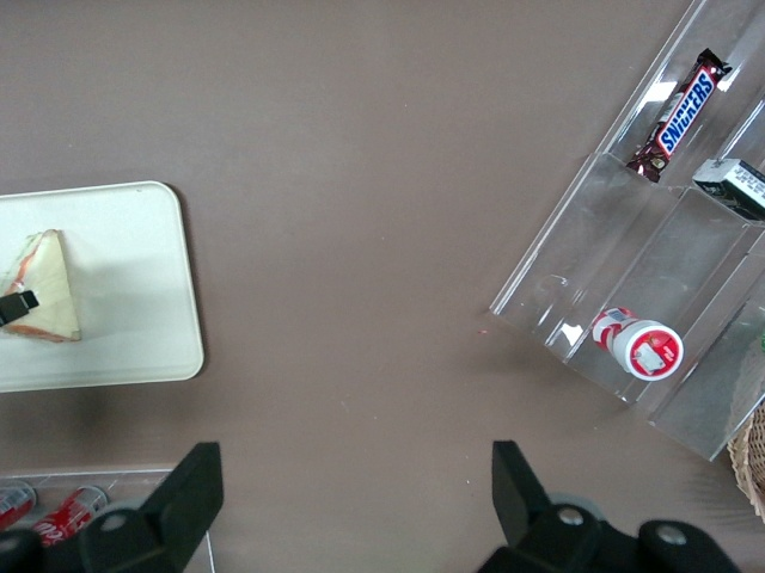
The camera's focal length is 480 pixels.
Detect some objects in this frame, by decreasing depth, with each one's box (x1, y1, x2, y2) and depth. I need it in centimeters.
1. white rectangular tray: [0, 181, 203, 392]; 60.8 cm
2. white red bottle: [592, 307, 684, 381]; 41.0 cm

